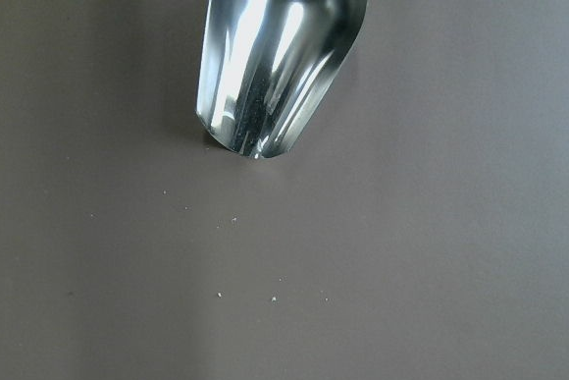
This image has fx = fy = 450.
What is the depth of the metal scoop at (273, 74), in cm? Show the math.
Actual span ≈ 8.3 cm
Edge pixels: (201, 67), (330, 81)
Apparent span = √((330 − 201)² + (81 − 67)²) = 130 px
Distance from the camera = focal length × actual span ÷ apparent span = 450 × 8.3 ÷ 130 = 28.7 cm
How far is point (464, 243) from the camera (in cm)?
33.1
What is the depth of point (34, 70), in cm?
31.6
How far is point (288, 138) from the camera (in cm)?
30.7
